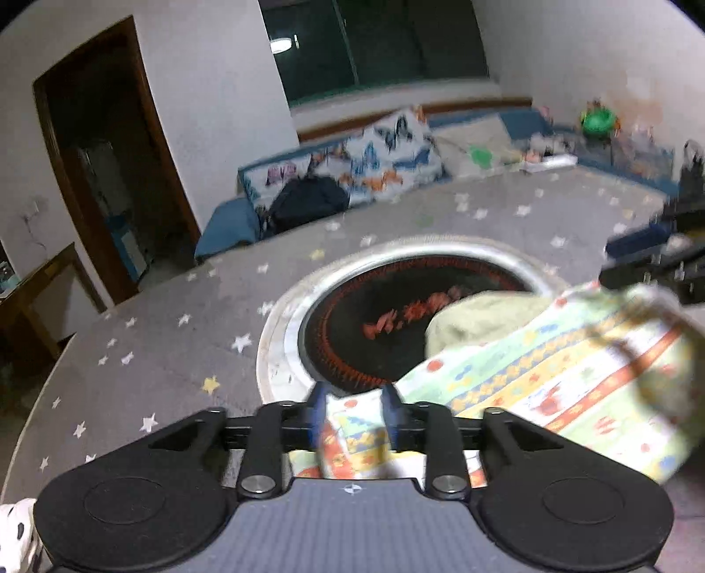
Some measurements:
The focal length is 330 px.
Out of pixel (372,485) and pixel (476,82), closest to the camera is pixel (372,485).
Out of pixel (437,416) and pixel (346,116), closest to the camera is pixel (437,416).
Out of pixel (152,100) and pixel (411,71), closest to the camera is pixel (152,100).
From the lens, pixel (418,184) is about 1.78 meters away.
